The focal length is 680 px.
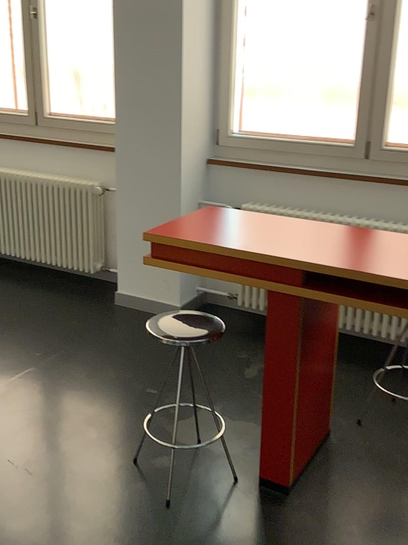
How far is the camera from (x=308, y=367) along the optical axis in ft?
8.05

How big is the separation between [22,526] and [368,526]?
1.16m

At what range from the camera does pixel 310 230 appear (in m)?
2.45

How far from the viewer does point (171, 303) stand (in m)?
3.96

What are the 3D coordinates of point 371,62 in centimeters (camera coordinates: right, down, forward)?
(83, -104, 334)

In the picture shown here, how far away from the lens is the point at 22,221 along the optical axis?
456 centimetres

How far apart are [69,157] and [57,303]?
991 mm

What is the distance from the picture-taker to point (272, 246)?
232cm

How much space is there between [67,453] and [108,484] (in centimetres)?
26

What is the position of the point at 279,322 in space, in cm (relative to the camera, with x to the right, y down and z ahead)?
(27, 18, 244)

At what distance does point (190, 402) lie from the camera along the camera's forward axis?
3.08 m

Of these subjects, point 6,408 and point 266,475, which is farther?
point 6,408

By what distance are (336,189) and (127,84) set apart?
1277 millimetres

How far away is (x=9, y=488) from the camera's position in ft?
8.08

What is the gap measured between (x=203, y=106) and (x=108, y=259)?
1.15 metres

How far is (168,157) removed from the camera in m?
3.67

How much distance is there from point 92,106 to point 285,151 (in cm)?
146

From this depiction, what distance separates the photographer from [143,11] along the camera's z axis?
3.54 metres

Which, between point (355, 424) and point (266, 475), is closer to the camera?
point (266, 475)

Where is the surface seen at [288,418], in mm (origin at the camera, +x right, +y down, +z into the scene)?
(305, 521, 2449)
